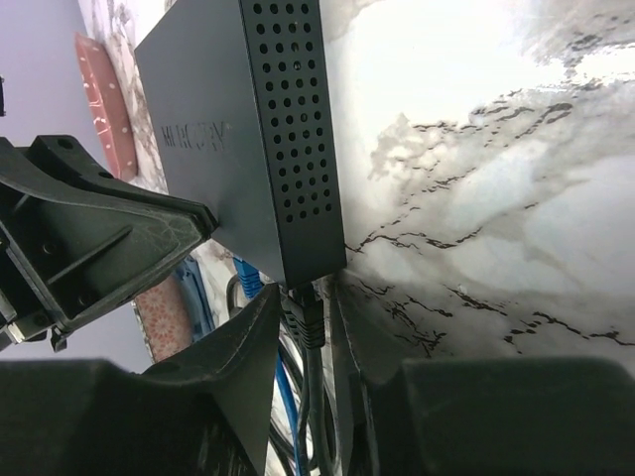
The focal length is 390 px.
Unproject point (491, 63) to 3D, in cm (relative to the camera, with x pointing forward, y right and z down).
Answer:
(7.6, 3.4, -3.5)

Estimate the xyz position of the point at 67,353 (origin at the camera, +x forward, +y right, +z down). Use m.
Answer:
(0.691, -0.452, 0.204)

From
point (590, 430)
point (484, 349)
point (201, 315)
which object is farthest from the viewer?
point (201, 315)

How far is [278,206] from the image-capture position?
12.0cm

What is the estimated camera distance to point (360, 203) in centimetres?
12.4

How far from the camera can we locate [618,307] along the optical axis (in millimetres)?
69

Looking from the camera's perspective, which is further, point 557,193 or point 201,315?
point 201,315

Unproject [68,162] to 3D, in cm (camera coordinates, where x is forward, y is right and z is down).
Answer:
(20.2, -13.2, -4.1)

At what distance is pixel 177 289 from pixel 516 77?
1.195ft

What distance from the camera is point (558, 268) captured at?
7.6 cm

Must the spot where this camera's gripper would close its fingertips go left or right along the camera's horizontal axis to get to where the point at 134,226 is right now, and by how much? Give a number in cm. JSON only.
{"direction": "left", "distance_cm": 7.6}

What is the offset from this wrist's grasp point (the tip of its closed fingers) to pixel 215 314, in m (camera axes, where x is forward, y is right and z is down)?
(0.208, -0.090, 0.049)

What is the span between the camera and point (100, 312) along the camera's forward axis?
183 millimetres

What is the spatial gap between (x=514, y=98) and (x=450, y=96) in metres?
0.015

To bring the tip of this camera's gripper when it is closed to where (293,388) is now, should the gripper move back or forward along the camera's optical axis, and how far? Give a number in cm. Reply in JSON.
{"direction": "forward", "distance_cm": 7.1}

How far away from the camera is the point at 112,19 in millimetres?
379

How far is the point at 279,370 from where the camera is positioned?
0.698 feet

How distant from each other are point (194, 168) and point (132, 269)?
54 mm

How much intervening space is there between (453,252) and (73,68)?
0.712 meters

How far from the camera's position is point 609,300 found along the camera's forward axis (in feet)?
0.228

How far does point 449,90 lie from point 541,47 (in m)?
0.021

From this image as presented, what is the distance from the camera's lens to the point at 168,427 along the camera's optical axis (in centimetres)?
5.1

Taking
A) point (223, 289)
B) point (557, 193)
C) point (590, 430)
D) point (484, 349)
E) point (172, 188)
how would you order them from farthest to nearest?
point (223, 289)
point (172, 188)
point (484, 349)
point (557, 193)
point (590, 430)

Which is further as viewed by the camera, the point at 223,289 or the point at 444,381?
the point at 223,289

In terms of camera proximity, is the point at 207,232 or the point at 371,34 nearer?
the point at 371,34

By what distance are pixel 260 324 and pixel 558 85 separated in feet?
0.273

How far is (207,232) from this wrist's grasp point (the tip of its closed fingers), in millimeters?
52
